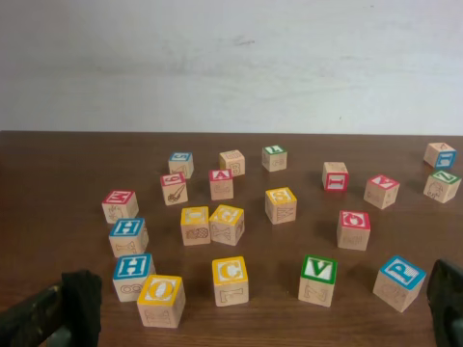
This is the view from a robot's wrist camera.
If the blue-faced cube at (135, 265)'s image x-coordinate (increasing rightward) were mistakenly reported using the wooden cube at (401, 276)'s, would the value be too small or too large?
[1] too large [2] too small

[1]

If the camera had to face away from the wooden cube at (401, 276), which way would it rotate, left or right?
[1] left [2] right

[1]

